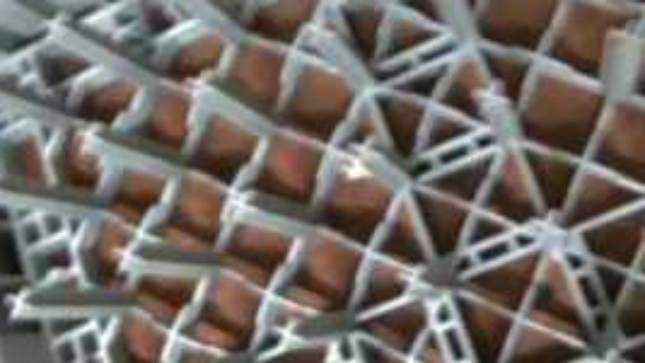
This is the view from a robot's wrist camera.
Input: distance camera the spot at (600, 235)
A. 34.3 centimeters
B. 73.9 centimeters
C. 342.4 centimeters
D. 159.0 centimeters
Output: A
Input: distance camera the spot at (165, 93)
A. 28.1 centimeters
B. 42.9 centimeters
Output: B
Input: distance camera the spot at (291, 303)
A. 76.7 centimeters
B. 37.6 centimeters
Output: B
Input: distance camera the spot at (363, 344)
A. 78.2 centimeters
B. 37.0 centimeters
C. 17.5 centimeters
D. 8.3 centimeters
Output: B
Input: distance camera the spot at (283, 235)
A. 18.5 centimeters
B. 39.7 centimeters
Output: B
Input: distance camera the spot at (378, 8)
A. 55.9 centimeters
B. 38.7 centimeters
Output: B
